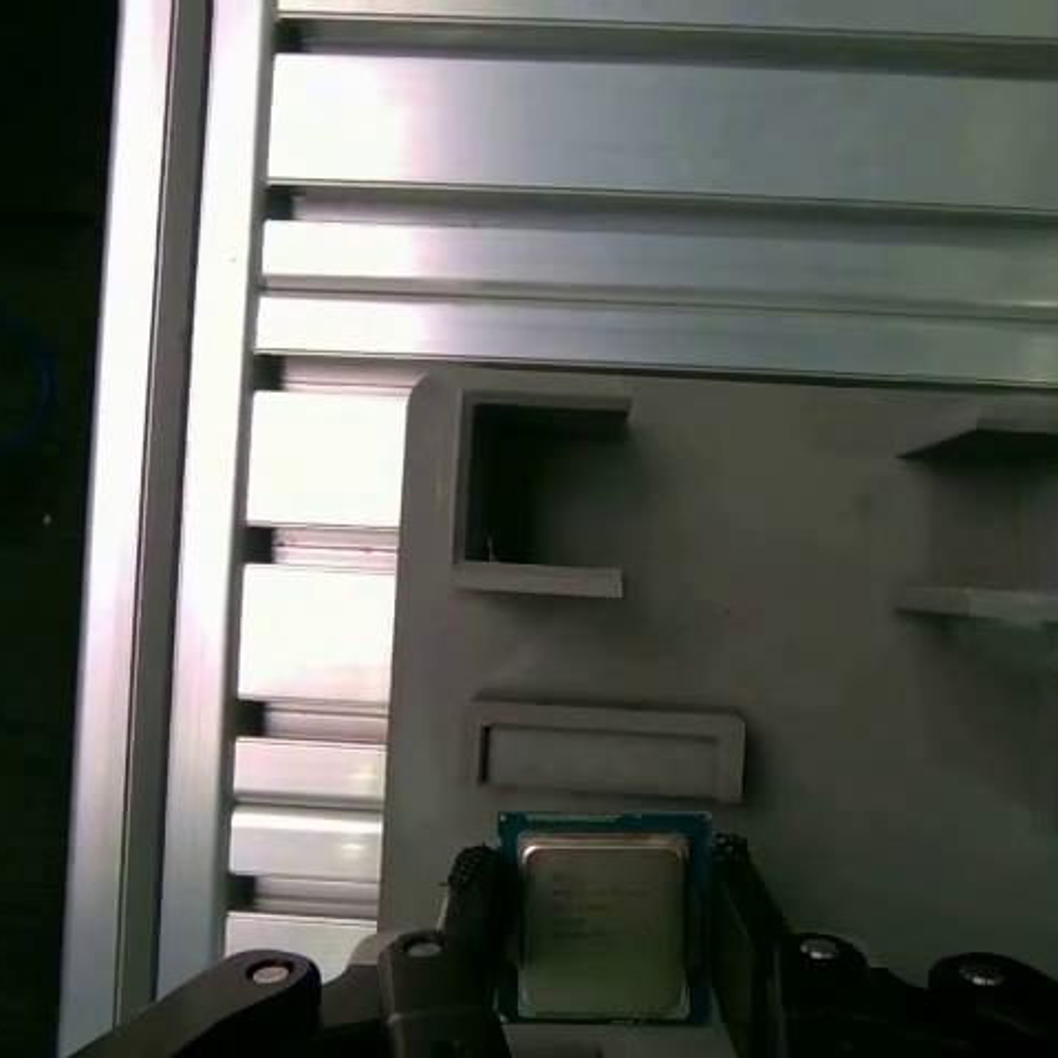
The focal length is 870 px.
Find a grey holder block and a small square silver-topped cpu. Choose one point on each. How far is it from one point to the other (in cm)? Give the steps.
Grey holder block: pixel (532, 748), depth ≈ 18.0 cm
Small square silver-topped cpu: pixel (605, 893), depth ≈ 14.6 cm
Gap in the image plane ≈ 2.1 cm
Depth gap = 18.0 - 14.6 = 3.4 cm
Total distance = √(gap in the image plane² + depth gap²) = √(2.1² + 3.4²) = 4.0 cm
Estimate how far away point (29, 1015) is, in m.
1.038
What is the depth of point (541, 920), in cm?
14.7
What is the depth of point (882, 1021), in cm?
9.5
